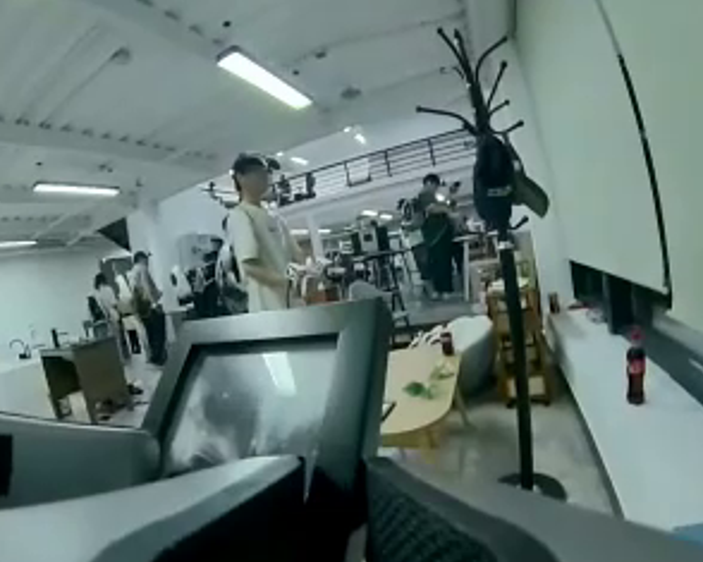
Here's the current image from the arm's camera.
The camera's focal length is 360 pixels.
the spot at pixel (x=536, y=123) range from camera - 8 ft
camera depth of the spot at pixel (x=486, y=180) - 4 ft
the spot at pixel (x=402, y=27) distance to camera - 9 ft
depth offset the spot at pixel (x=65, y=233) relative to the spot at pixel (x=120, y=472) - 14 ft
the spot at pixel (x=197, y=211) distance from viewpoint - 14 ft
viewer distance to the spot at pixel (x=488, y=388) - 8 ft
distance from the spot at pixel (x=65, y=233) to the spot at pixel (x=120, y=472) - 19 ft
